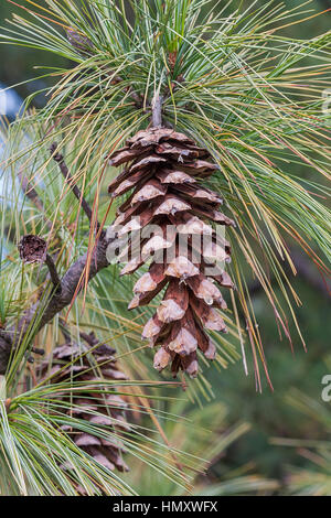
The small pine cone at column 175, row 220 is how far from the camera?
Roughly 19.3 in from the viewpoint.
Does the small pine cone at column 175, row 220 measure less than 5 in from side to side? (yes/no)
yes
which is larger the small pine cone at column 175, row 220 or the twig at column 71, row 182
The small pine cone is larger.
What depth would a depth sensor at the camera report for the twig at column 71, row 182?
It's about 19.5 in away.
